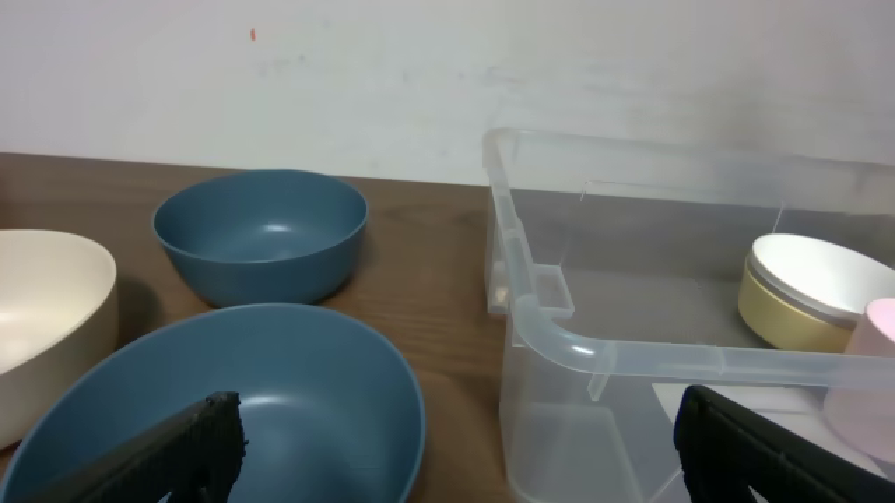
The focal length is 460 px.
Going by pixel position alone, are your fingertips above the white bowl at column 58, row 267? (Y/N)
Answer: N.
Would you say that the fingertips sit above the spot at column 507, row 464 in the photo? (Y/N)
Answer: Y.
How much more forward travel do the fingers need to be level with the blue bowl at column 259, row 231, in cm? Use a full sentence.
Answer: The along-axis distance from the fingertips to the blue bowl at column 259, row 231 works out to 33 cm.
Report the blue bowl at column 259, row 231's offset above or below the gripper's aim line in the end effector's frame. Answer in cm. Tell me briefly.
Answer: It's 10 cm down.
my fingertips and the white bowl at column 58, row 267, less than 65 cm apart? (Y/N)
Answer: Y
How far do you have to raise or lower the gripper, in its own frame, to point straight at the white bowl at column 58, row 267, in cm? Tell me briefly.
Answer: The gripper should go 8 cm down.
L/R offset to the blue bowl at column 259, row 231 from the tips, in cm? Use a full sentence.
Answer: To be in line with the blue bowl at column 259, row 231, the fingertips should slide 19 cm left.
